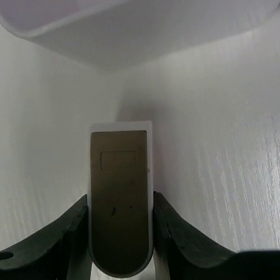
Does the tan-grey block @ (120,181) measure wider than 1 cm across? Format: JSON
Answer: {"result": true}
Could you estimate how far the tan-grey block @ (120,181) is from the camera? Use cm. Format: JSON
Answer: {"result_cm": 12.0}
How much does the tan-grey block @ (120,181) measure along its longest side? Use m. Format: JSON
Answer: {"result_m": 0.064}
